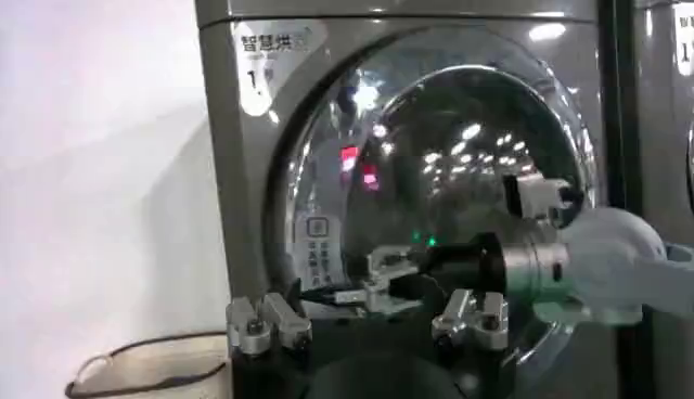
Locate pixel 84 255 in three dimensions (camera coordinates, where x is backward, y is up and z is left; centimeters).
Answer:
(-105.0, -15.1, 78.1)

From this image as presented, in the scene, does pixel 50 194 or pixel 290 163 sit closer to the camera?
pixel 290 163

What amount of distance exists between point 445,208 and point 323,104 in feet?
0.777

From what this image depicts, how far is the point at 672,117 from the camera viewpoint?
25.23 inches

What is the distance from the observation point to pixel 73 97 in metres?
1.043

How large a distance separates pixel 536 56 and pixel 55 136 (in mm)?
1245

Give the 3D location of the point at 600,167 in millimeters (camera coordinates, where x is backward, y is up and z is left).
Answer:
(-663, 68, -471)

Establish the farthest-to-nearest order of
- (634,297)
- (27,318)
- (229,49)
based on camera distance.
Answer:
(27,318)
(229,49)
(634,297)

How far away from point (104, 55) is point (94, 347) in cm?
86.9

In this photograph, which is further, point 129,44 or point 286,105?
point 129,44

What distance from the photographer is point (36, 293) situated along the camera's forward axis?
3.331 ft

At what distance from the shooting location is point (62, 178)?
1037 millimetres

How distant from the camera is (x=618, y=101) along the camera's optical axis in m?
0.649

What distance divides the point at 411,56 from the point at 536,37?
0.247 meters

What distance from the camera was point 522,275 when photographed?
1.102 ft

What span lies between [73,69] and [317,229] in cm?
103.8

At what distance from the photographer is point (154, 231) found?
3.630 feet

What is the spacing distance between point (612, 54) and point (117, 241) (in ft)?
4.302

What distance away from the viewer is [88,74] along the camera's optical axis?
1.053 m

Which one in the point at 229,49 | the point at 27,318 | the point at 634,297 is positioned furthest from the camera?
the point at 27,318

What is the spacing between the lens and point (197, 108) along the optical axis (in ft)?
3.754

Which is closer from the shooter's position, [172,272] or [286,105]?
[286,105]

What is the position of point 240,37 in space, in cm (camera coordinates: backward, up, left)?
(-47.2, 22.1, 14.3)
